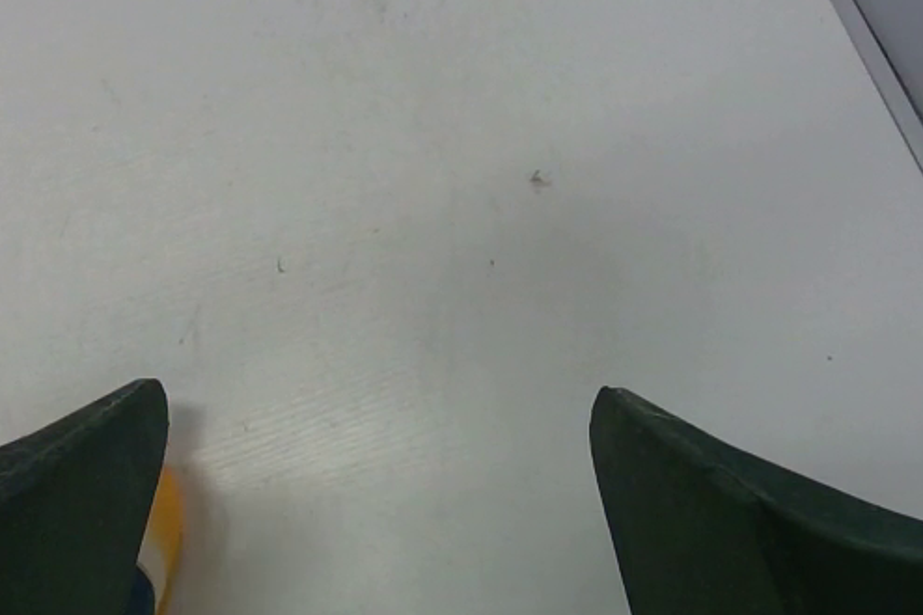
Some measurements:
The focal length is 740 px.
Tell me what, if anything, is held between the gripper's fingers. Nothing is held between the gripper's fingers.
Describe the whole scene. The camera looks down at a pale grey-white surface with a few small dark marks and specks, and an edge strip at the top right. Two dark fingers reach in from the bottom corners. Something yellow-orange, white and dark blue is partly hidden behind the left finger.
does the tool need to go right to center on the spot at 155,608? no
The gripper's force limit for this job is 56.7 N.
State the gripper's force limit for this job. The gripper's force limit is 56.7 N.
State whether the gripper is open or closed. Open
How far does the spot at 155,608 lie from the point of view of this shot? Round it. 0.32 m
